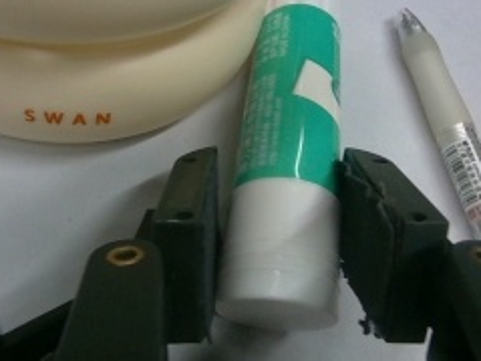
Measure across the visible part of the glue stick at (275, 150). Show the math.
Actual size ≈ 2.0 cm
Edge pixels: (240, 148), (337, 155)
Apparent size = √((337 - 240)² + (155 - 148)²) = 97 px
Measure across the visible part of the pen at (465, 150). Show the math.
Actual size ≈ 1.1 cm
Edge pixels: (444, 161), (480, 144)
Apparent size = √((480 - 444)² + (161 - 144)²) = 40 px
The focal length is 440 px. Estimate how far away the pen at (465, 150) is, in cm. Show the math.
Depth = focal length × actual size / apparent size = 440 × 1.1 / 40 = 12.1 cm
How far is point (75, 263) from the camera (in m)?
0.098
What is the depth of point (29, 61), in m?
0.083
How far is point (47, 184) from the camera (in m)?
0.105
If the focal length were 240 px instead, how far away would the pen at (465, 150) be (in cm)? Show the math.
Depth = focal length × actual size / apparent size = 240 × 1.1 / 40 = 6.6 cm
